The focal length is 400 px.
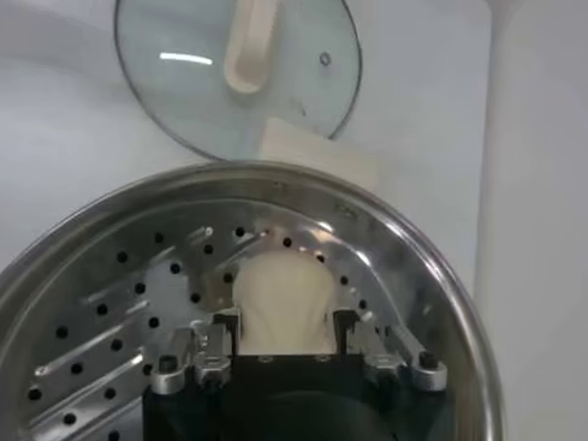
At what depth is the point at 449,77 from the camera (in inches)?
20.00

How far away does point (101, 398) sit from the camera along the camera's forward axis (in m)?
0.217

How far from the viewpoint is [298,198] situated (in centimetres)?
24.9

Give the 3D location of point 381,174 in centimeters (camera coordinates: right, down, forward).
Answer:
(9.8, -5.2, 45.9)

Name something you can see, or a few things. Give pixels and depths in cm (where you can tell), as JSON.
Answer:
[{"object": "perforated tray", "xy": [120, 325], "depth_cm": 22.7}, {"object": "pale baozi", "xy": [286, 293]}]

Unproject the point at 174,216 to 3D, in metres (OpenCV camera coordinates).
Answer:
(-0.074, -0.002, 0.243)

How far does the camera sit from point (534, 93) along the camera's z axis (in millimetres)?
497

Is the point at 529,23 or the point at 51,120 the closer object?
the point at 51,120

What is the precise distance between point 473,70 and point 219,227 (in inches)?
17.02

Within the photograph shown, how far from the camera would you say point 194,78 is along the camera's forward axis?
1.357ft

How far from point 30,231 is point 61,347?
0.188m

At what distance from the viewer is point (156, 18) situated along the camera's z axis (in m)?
0.411

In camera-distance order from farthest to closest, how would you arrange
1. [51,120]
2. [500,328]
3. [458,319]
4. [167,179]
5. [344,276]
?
[500,328], [51,120], [344,276], [458,319], [167,179]

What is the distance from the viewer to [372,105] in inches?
18.45

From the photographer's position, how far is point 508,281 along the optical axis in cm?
46.1

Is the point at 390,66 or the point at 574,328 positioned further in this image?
the point at 390,66

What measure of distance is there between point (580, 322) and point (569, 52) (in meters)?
0.301

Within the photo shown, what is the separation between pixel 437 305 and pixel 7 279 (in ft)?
0.739
